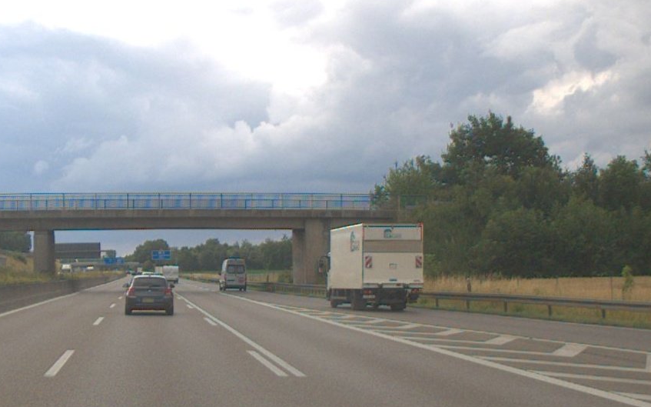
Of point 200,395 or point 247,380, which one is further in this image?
point 247,380

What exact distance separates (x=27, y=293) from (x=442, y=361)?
40.9 meters

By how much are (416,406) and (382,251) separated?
35720mm

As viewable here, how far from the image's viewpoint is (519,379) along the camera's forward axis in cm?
1851

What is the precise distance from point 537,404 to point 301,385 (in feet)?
11.3

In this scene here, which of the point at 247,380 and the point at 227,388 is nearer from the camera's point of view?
the point at 227,388

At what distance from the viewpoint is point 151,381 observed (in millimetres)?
17372

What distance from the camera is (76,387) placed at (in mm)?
16382

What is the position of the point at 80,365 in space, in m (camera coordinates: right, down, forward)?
(-4.10, 2.57, 20.44)

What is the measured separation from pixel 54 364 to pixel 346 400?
7169 millimetres

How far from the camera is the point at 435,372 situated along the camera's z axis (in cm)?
1936

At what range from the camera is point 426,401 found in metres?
15.2

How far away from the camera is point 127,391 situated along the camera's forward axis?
52.0ft

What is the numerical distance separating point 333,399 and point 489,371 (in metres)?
5.54

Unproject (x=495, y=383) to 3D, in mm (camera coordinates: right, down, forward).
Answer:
(2377, 2420, 17790)

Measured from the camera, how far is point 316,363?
69.7ft

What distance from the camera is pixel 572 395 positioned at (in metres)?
16.1

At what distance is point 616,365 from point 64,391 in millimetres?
10048

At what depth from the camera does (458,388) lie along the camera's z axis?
1694 cm

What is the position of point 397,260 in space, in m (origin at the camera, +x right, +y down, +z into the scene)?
(2.86, 2.18, 50.58)
